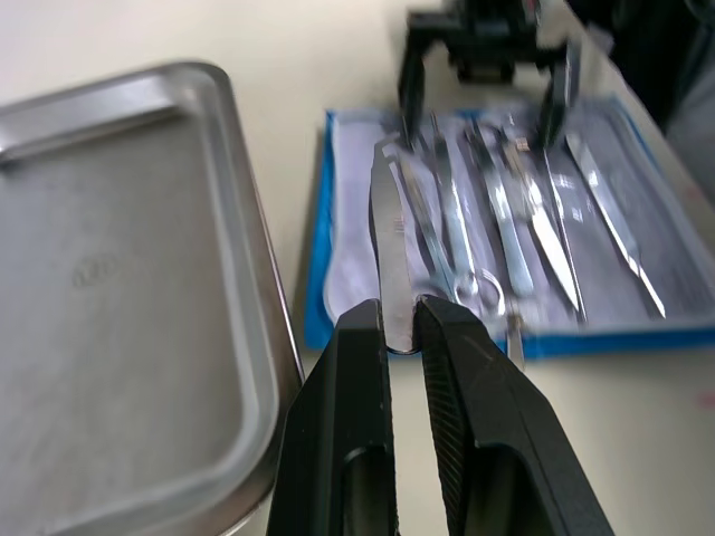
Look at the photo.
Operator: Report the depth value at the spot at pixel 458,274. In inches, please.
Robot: about 8.2 inches
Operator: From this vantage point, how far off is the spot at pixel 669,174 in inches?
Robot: about 9.2 inches
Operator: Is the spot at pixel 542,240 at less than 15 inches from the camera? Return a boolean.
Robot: true
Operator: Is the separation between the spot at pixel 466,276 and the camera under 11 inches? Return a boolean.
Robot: true
